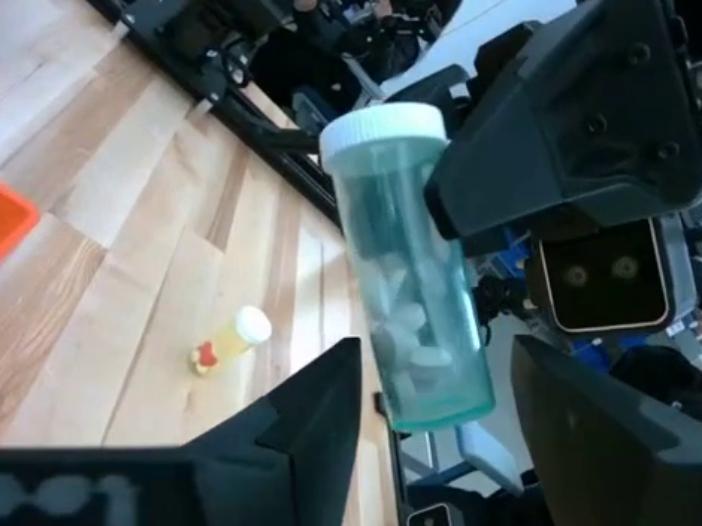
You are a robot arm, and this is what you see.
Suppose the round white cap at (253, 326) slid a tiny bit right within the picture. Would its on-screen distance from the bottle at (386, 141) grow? No
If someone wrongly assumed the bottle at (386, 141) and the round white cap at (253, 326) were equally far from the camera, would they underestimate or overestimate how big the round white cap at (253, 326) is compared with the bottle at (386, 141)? Underestimate
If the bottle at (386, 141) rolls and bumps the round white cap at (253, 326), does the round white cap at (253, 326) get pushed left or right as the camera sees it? Left
